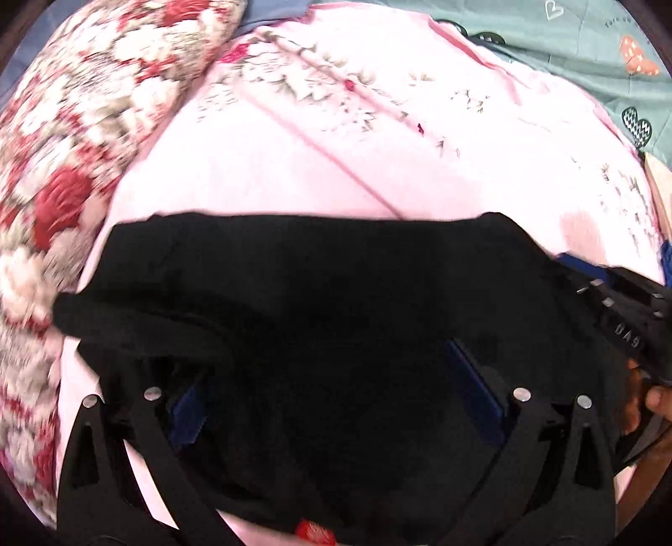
In terms of distance to the camera, which is greater: pixel (376,232) or pixel (400,338)? -> pixel (376,232)
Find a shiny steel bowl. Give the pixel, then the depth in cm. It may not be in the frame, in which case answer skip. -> skip
Depth estimate for pixel (485,411), please. Use cm. -> ~6.8cm
Locate the pink bedsheet with one point. It may not be in the frame, in which case answer skip. -> (261,167)
